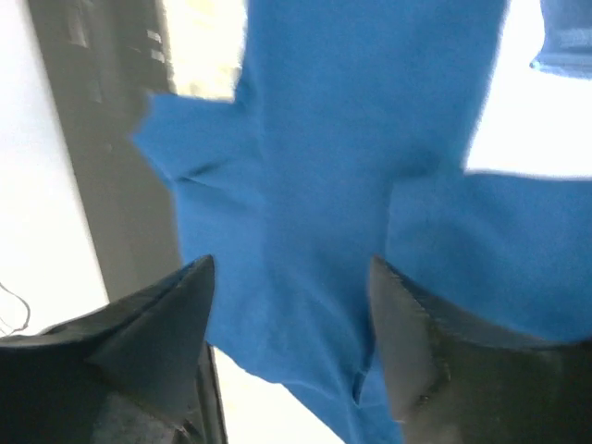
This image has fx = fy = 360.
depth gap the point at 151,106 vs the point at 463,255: 3 cm.
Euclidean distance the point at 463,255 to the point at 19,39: 35 cm.
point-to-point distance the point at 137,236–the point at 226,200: 12 cm.
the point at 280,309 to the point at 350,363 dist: 6 cm.
